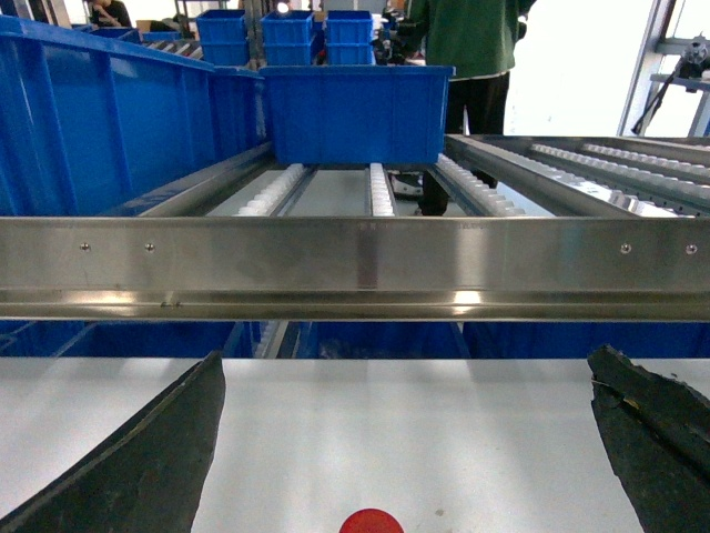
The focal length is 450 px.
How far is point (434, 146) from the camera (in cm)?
85.2
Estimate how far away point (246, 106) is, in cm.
85.8
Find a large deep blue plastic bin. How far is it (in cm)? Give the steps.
Location: (328, 119)
Endpoints: (271, 114), (444, 114)
Span in pixels = 444 − 271 = 173 px
True span ≈ 32.0 cm
Depth = focal length × true span / span in pixels = 450 × 32.0 / 173 = 83.2 cm
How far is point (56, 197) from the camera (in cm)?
40.2
